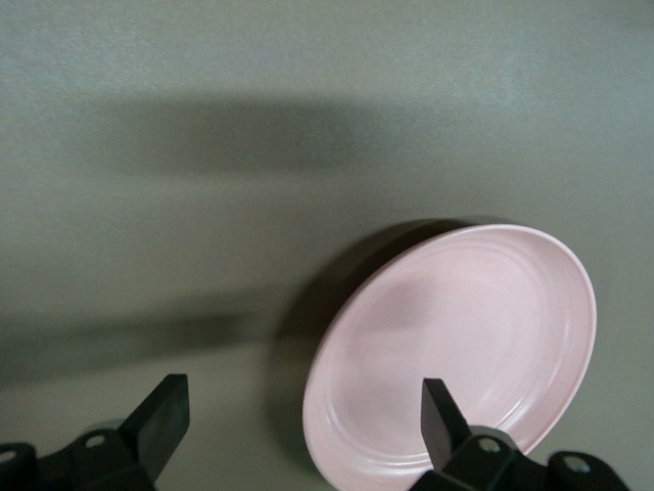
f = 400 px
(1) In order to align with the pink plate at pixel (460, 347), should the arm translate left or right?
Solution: The answer is right.
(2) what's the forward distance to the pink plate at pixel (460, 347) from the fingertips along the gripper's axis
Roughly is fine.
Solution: Approx. 0.09m.
